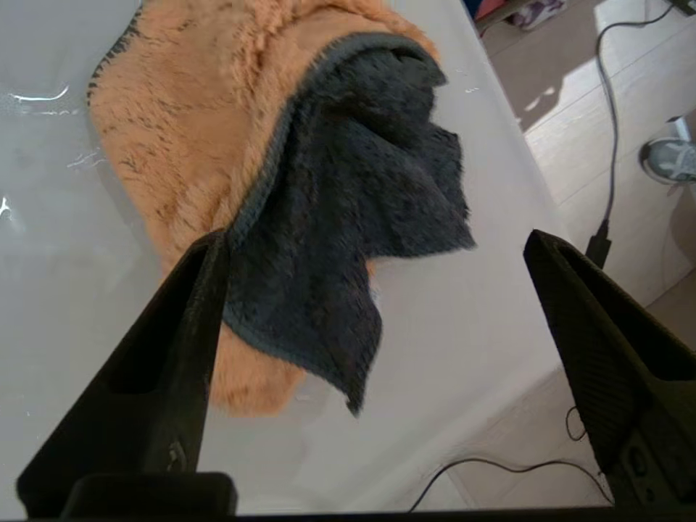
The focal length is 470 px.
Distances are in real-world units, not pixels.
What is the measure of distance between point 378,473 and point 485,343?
3.12 inches

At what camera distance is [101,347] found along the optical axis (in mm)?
175

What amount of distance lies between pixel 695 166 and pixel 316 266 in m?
1.27

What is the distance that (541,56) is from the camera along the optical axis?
1016mm

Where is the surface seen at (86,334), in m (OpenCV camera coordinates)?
(-0.098, 0.028, 0.173)

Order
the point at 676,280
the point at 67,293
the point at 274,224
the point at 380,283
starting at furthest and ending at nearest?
the point at 676,280 > the point at 380,283 > the point at 67,293 > the point at 274,224

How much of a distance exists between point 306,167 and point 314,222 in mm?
18

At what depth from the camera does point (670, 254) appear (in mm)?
1158

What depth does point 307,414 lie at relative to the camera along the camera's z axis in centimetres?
20.3

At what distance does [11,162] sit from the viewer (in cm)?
15.7

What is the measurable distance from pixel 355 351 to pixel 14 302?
4.87 inches

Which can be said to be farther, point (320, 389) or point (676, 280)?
point (676, 280)

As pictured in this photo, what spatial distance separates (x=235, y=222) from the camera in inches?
5.29

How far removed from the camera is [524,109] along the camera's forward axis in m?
1.02

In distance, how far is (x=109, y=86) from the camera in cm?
15.0

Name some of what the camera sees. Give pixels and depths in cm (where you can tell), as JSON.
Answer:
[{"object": "towel", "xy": [210, 131]}, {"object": "counter", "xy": [463, 349], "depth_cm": 21.6}]

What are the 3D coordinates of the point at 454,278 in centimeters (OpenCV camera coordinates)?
(4.8, 0.8, 21.1)

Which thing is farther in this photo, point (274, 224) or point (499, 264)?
point (499, 264)
